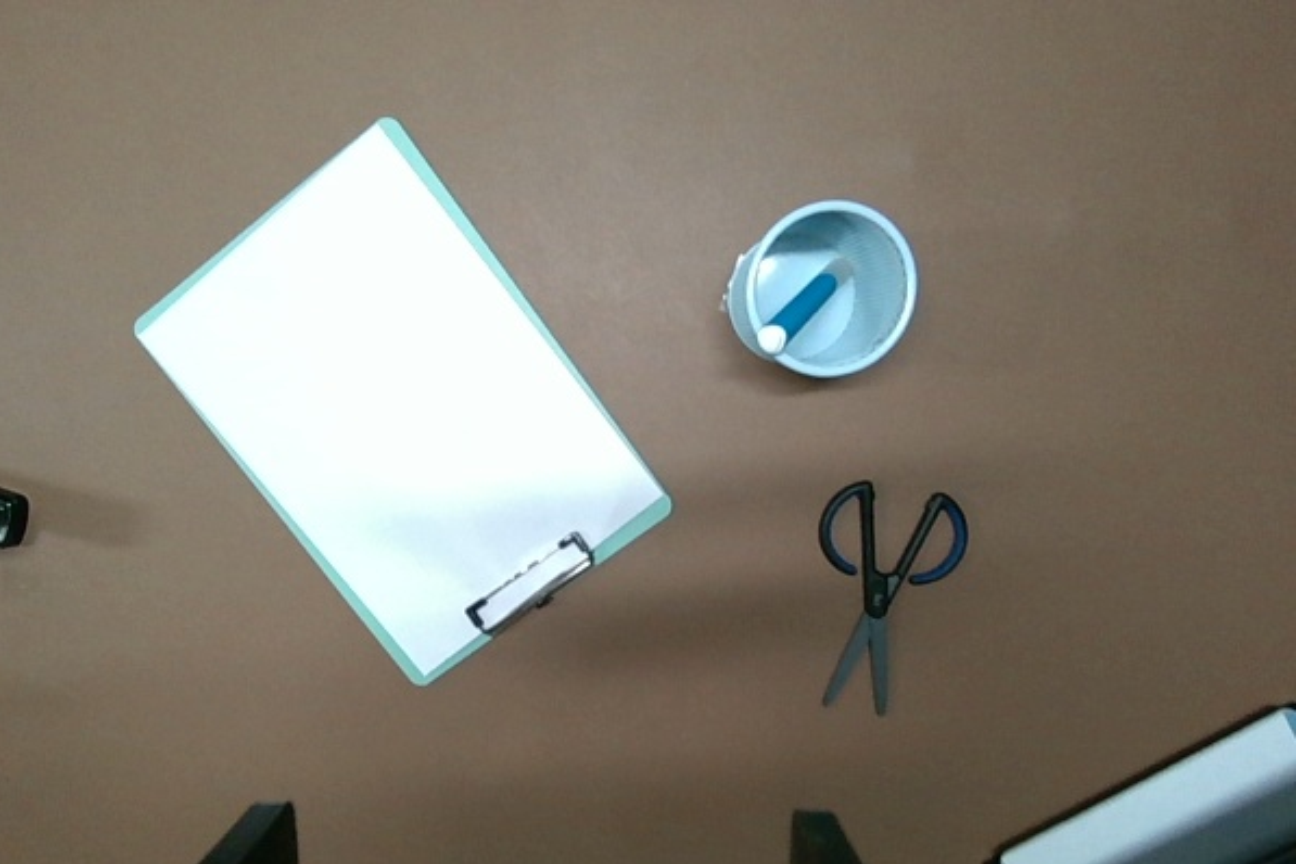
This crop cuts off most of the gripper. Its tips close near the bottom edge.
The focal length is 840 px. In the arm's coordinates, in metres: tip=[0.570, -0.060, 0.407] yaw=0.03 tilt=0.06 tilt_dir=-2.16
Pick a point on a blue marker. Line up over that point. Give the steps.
Blue marker: pixel (815, 294)
Spot straight below the gripper: (606, 513)
Offset right in the image: about 0.124 m
Offset up in the image: about 0.136 m
Image right, in the arm's axes = (cos(yaw), sin(yaw)) = (cos(0.03), sin(0.03)) = (1.000, 0.030)
Image up, in the arm's axes = (-sin(yaw), cos(yaw)) = (-0.030, 1.000)
Move = offset right * image right + offset up * image up = 0.124 * (1.000, 0.030) + 0.136 * (-0.030, 1.000) = (0.120, 0.140) m
New position = tip + move = (0.570, -0.060) + (0.120, 0.140) = (0.690, 0.080) m
Length of the move = sqrt(0.120^2 + 0.140^2) = 0.184 m
Lined up already (within 0.02 m)? 0.184 >= 0.02, so no
